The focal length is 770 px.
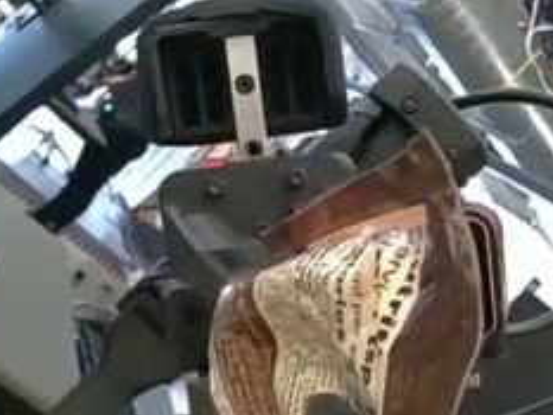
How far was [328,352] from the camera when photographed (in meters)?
0.106

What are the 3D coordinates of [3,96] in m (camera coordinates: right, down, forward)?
(-0.276, -0.111, 0.796)

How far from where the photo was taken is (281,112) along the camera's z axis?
0.260m

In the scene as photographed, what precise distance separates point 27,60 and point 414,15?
407.8 centimetres

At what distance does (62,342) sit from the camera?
1042 millimetres

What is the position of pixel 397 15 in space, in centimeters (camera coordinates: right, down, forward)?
(71.0, -111.3, 467.5)

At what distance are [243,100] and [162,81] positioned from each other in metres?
0.026

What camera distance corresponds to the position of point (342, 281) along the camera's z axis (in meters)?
0.102

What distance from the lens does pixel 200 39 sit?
0.812 ft

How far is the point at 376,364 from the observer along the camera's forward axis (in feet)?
0.298

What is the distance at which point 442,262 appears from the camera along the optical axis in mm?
85

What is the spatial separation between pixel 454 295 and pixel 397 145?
0.853 ft

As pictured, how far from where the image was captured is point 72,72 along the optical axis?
765 mm

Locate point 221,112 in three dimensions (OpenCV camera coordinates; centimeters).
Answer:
(-1.8, -3.0, 25.8)

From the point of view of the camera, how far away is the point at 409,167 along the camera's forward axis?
10.1 centimetres
